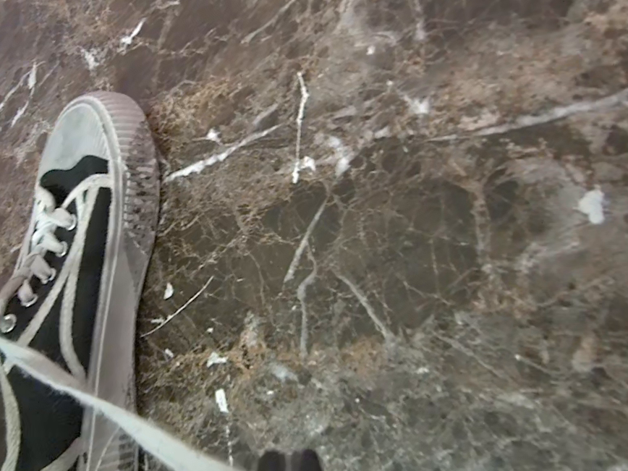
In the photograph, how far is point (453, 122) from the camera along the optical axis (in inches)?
8.11

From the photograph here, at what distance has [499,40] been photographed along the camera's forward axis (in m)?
0.199

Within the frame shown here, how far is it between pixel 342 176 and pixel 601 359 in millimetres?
121

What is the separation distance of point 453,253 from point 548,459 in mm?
74

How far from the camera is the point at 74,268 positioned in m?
0.260

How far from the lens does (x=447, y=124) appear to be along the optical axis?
0.681 ft

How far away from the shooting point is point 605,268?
0.174 meters

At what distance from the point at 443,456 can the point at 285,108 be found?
16.6 centimetres

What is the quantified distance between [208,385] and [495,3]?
220 mm

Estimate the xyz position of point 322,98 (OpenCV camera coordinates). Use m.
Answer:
(0.004, -0.065, 0.242)

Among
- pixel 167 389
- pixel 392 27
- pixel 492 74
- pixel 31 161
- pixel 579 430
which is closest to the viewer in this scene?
pixel 579 430

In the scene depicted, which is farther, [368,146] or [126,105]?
[126,105]

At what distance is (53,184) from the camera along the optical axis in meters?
0.301

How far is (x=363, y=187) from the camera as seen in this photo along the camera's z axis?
22.6cm

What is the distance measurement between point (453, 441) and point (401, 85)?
0.140 meters

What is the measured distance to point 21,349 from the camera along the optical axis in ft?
0.795

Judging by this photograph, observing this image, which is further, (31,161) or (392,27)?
(31,161)

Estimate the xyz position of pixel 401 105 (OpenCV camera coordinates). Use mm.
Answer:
(39, -55, 219)

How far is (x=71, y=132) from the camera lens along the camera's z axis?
290mm

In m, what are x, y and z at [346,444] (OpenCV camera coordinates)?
(0.014, 0.084, 0.219)

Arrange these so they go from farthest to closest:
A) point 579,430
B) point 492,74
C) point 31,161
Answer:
point 31,161
point 492,74
point 579,430

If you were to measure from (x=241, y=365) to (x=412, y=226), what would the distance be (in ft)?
0.366

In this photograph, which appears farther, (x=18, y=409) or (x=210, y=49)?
(x=210, y=49)
